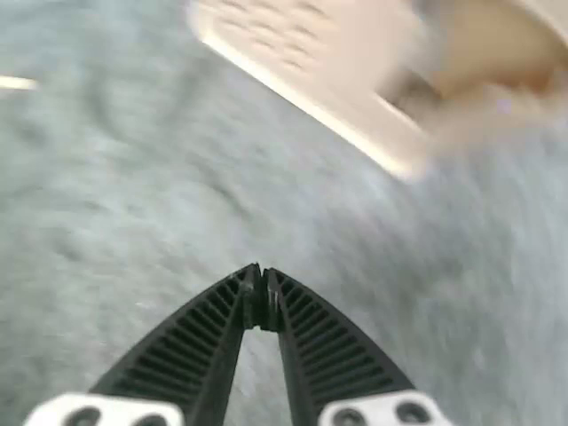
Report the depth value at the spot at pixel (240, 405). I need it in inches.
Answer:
8.4
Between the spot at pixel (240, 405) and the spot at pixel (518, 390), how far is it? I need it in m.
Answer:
0.164
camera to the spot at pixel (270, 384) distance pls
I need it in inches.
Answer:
8.5
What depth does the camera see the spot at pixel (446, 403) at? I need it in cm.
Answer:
23.0
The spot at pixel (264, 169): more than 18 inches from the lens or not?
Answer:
nope
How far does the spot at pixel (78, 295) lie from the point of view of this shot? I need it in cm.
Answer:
20.9
